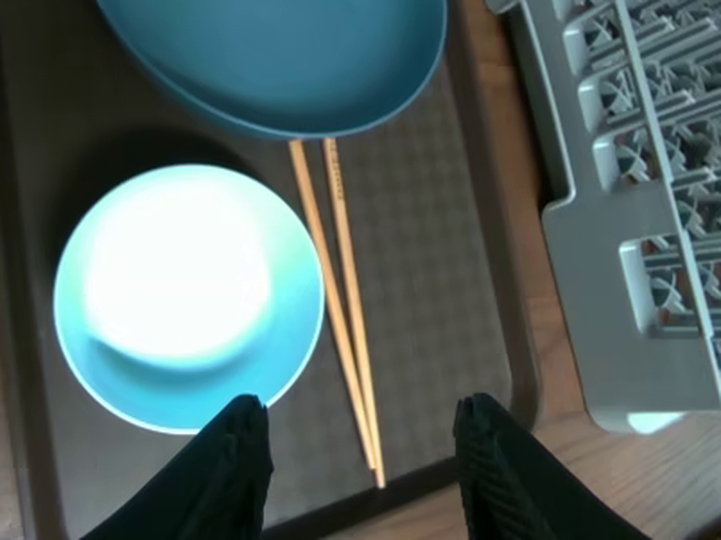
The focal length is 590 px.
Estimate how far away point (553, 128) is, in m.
0.416
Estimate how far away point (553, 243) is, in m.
0.421
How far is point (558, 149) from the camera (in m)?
0.416
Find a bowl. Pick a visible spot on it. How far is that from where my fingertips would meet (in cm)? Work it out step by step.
Where the fingertips would meet: at (351, 424), depth ≈ 9.5 cm
Bowl: at (187, 278), depth ≈ 30.2 cm
Ahead = object depth - fingertip depth = 30.2 - 9.5 = 20.7 cm
Right of the fingertips ≈ -8.7 cm
Down from the fingertips ≈ -0.2 cm
Total distance = sqrt(ahead^2 + right^2 + down^2) = sqrt(20.7^2 + (-8.7)^2 + (-0.2)^2) = 22.5 cm
